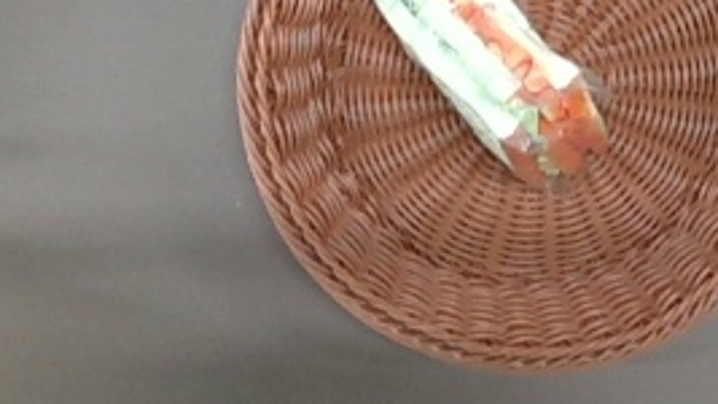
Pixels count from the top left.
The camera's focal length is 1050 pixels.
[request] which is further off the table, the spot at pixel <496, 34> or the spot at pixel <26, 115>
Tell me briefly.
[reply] The one that's higher is the spot at pixel <496, 34>.
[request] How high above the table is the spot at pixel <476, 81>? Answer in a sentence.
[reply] Measured up from the table, the spot at pixel <476, 81> is at 10.9 cm.
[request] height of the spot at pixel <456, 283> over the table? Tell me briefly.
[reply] The spot at pixel <456, 283> is 2.2 cm above the table.
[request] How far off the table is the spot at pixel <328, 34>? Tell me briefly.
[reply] The spot at pixel <328, 34> is 1.5 cm above the table.
